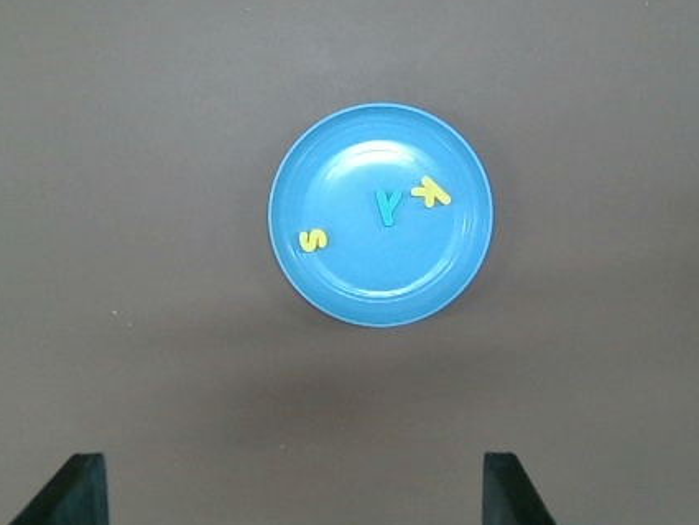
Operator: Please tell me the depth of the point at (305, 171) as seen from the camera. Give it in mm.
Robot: 564
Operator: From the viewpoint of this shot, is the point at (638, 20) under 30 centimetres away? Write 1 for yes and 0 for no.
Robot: 0
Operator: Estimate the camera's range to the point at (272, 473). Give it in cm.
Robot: 61.9
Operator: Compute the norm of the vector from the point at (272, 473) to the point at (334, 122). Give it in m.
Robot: 0.336
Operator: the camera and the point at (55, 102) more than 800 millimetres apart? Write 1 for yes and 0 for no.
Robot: 0
